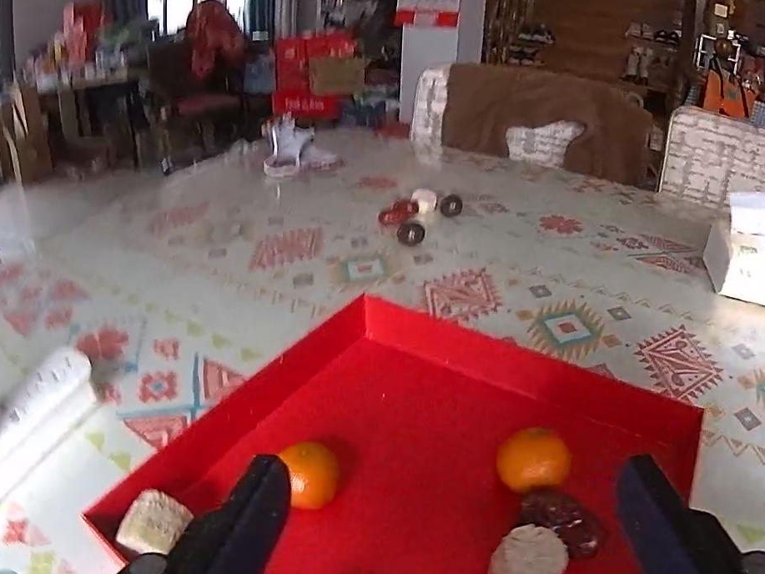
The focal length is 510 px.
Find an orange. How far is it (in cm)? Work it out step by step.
Location: (532, 458)
Opposite edges: (496, 466), (569, 451)
Size in the image = sqrt((569 - 496)**2 + (466 - 451)**2) = 75 px
Actual size ~ 3.6 cm
Depth = focal length * actual size / size in the image = 510 * 3.6 / 75 = 24.5 cm
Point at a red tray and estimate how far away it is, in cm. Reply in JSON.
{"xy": [412, 398], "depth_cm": 31.0}
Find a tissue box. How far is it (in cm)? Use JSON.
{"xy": [764, 269], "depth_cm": 42.5}
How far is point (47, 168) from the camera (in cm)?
290.4
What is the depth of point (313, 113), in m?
2.571
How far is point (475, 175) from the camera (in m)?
0.699
